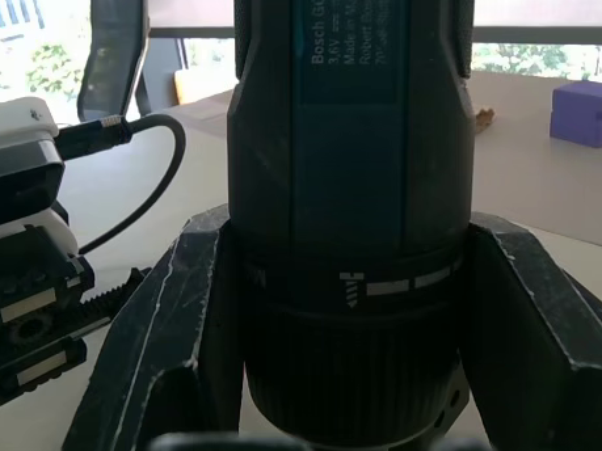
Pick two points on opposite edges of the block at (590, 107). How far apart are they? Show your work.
True span ≈ 5.7 cm
Endpoints: (586, 144), (594, 83)
Span in pixels = √((594 - 586)² + (144 - 83)²) = 62 px
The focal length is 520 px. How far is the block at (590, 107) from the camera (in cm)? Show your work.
Depth = focal length × true span / span in pixels = 520 × 5.7 / 62 = 47.8 cm
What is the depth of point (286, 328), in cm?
7.6
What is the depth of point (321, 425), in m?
0.079
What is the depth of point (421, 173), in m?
0.070
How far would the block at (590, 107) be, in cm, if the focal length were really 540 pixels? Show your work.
Depth = focal length × true span / span in pixels = 540 × 5.7 / 62 = 49.6 cm
